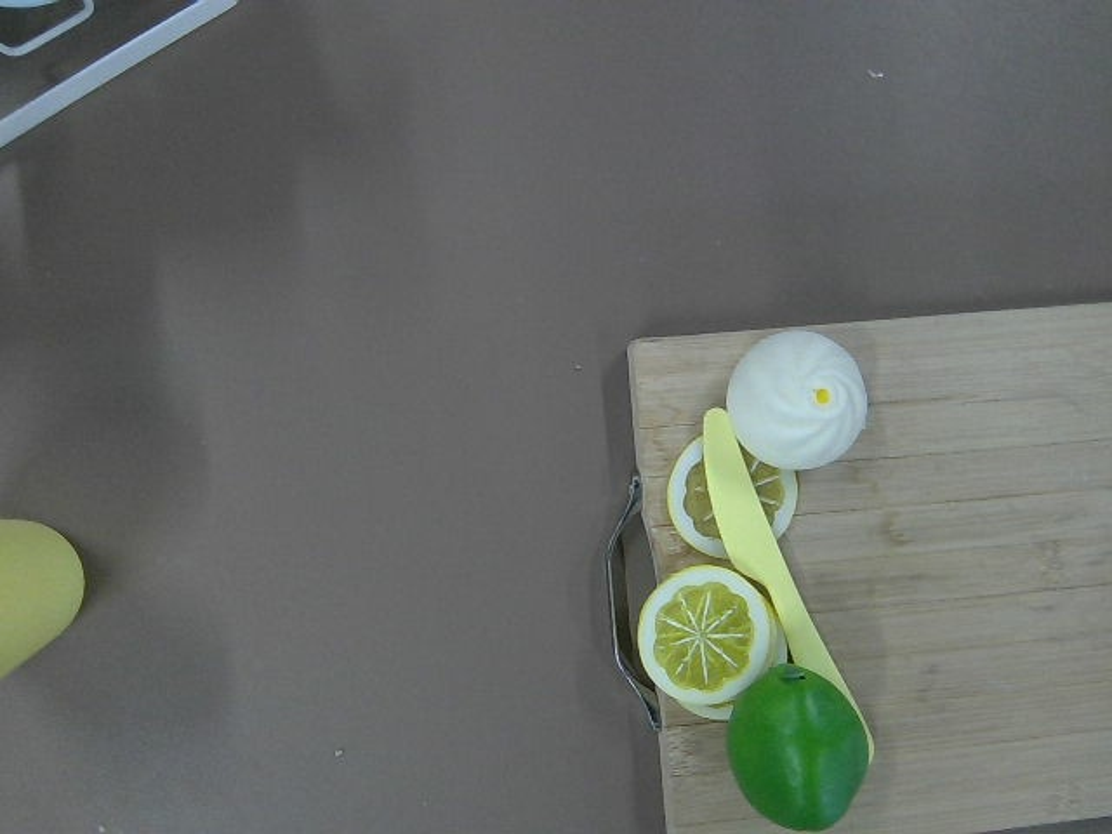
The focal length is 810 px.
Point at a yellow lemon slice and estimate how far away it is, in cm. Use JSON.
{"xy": [702, 629], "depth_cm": 34.2}
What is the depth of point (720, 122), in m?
0.38
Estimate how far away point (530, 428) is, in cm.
37.2
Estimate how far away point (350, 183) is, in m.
0.37
